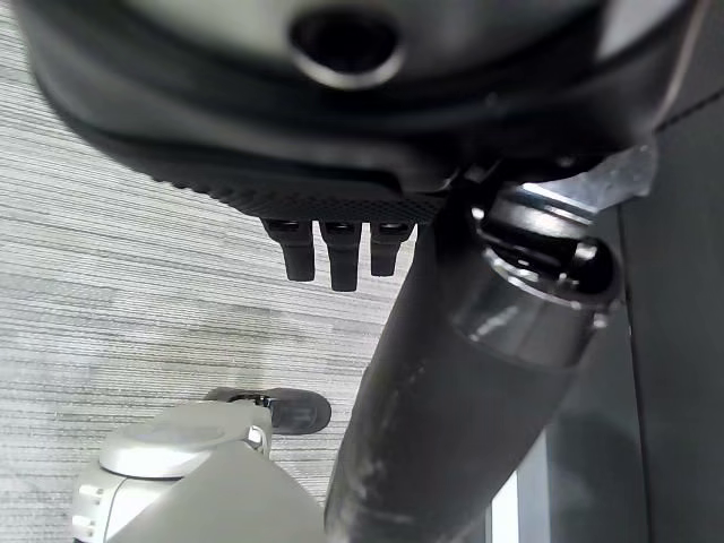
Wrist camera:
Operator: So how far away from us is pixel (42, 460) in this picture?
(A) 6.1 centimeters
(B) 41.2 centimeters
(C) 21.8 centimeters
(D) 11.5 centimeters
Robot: (B) 41.2 centimeters
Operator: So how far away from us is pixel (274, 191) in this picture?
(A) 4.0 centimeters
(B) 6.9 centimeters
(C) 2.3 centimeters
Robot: (B) 6.9 centimeters
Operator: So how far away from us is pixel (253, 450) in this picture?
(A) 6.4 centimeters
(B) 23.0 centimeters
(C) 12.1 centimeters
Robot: (B) 23.0 centimeters
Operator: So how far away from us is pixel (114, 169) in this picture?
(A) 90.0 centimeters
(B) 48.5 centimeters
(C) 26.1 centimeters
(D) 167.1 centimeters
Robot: (B) 48.5 centimeters
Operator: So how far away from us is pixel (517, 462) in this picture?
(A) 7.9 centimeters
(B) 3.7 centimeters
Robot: (A) 7.9 centimeters
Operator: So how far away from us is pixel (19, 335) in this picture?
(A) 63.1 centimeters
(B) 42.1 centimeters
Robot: (B) 42.1 centimeters
